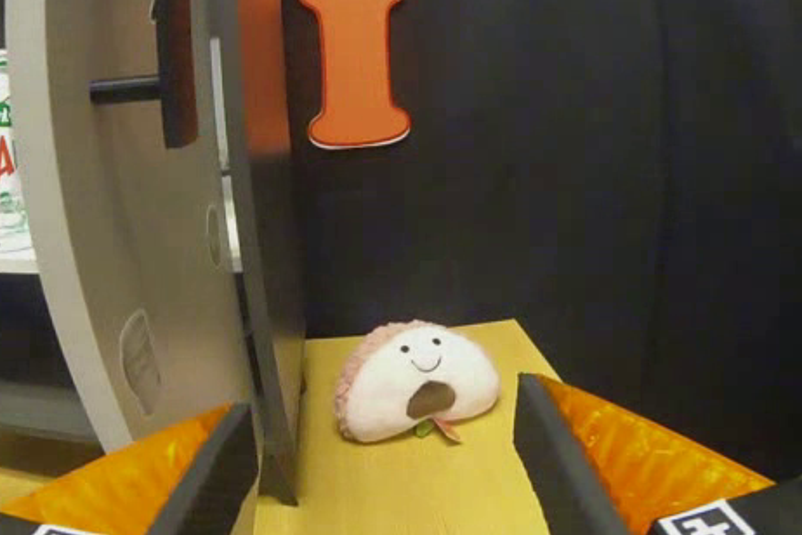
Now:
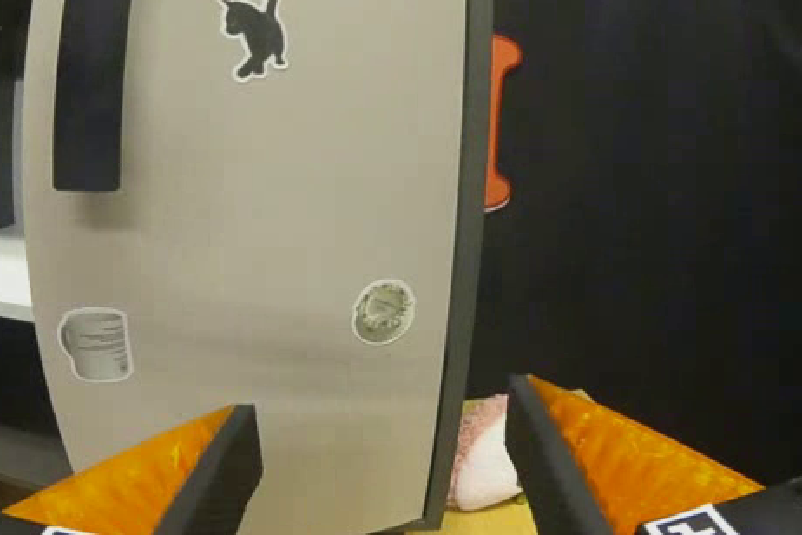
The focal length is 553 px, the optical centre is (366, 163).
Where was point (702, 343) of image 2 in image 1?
[639, 267]
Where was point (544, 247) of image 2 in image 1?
[451, 177]
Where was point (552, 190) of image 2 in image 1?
[452, 120]
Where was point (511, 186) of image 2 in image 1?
[409, 118]
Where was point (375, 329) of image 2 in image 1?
hidden
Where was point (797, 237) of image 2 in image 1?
[726, 154]
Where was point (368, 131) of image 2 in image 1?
hidden
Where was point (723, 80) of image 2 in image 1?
out of view
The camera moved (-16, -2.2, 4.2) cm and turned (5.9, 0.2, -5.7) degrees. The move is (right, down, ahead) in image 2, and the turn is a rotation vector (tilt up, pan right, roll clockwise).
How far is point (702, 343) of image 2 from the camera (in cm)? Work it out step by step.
In image 1: (639, 267)
Lens distortion: too large to triangulate
Depth by eye ~ 87.9 cm
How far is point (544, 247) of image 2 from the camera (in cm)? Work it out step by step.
In image 1: (451, 177)
Lens distortion: too large to triangulate
Depth by eye ~ 86.7 cm
